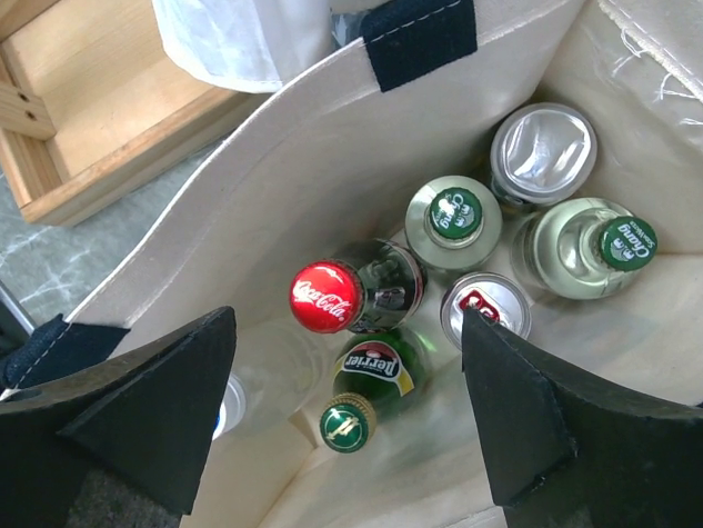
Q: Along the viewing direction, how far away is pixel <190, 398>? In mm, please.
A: The depth is 111 millimetres.
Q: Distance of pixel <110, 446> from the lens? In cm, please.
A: About 7.8 centimetres from the camera.
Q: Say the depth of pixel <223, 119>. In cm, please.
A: It's about 40.6 centimetres away.
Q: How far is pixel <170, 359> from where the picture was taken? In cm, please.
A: 10.0 centimetres from the camera.
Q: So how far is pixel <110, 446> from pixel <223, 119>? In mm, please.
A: approx 376 millimetres
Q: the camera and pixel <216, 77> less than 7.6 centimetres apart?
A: No.
